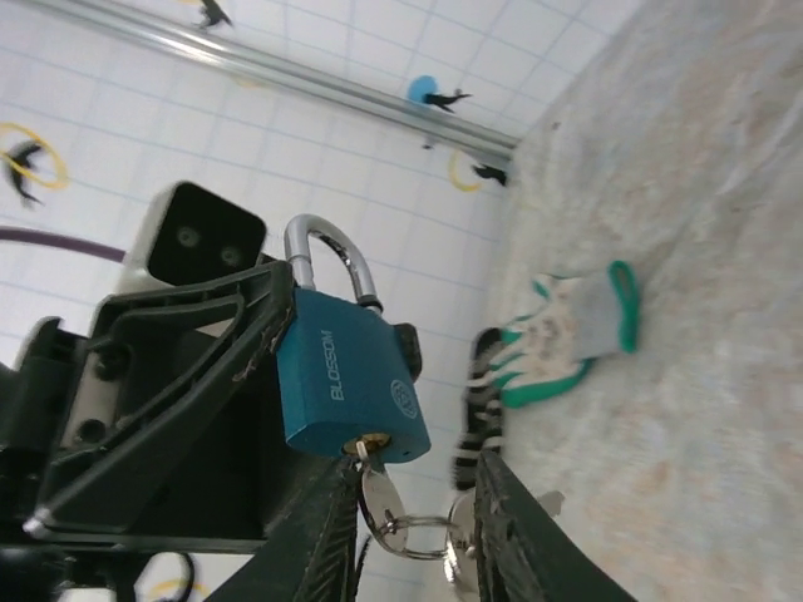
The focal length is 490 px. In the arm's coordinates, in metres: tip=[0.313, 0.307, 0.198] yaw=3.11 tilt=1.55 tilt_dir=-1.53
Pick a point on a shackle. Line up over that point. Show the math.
Shackle: pixel (303, 222)
Where the gripper would land: right of the picture
Gap right in the picture ≈ 0.018 m, after correcting for the viewing angle (in raw pixels, the point is left of the landing spot)
Gap up in the picture ≈ 0.064 m
Picture right, in the arm's axes = (cos(yaw), sin(yaw)) = (cos(3.11), sin(3.11)) = (-1.000, 0.032)
Picture up, in the arm's axes = (-sin(yaw), cos(yaw)) = (-0.032, -1.000)
Move = gap right · picture right + gap up · picture up = 0.018 · (-1.000, 0.032) + 0.064 · (-0.032, -1.000) = (-0.020, -0.063) m
Target = tip + move = (0.313, 0.307) + (-0.020, -0.063) = (0.293, 0.244) m
Distance to move = √((-0.020)² + (-0.063)²) = 0.066 m
Lined up to begin with (within 0.02 m)? 0.066 ≥ 0.02, so no
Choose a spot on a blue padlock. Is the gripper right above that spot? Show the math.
Blue padlock: pixel (346, 388)
Where the gripper would land: right of the picture
Gap right in the picture ≈ 0.002 m
Gap up in the picture ≈ 0.019 m
Picture right, in the arm's axes = (cos(yaw), sin(yaw)) = (cos(3.11), sin(3.11)) = (-1.000, 0.032)
Picture up, in the arm's axes = (-sin(yaw), cos(yaw)) = (-0.032, -1.000)
Move = gap right · picture right + gap up · picture up = 0.002 · (-1.000, 0.032) + 0.019 · (-0.032, -1.000) = (-0.003, -0.019) m
Target = tip + move = (0.313, 0.307) + (-0.003, -0.019) = (0.310, 0.288) m
Distance to move = √((-0.003)² + (-0.019)²) = 0.019 m
Lined up (within 0.02 m)? 0.019 < 0.02, so yes
